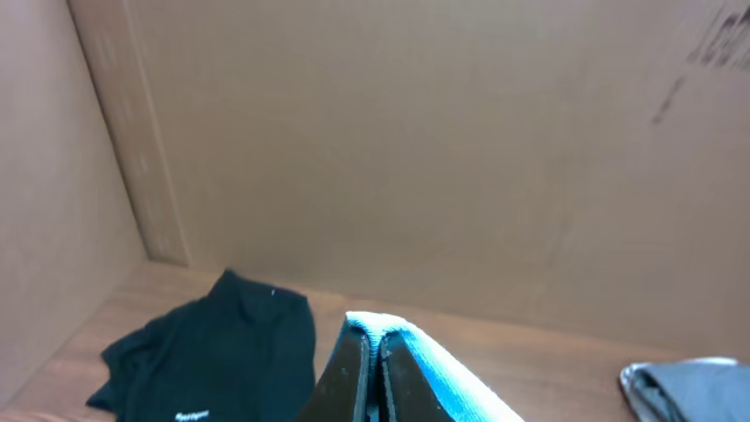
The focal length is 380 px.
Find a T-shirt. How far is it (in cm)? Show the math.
Pixel: (212, 365)
Endpoints: (109, 346), (314, 346)
Apparent size = 314 - 109 = 205 px
True size ≈ 37.5 cm
Distance from the camera = focal length × true size / apparent size = 380 × 37.5 / 205 = 69.5 cm
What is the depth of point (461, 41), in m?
0.578
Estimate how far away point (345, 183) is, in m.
0.742
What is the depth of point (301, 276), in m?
0.903
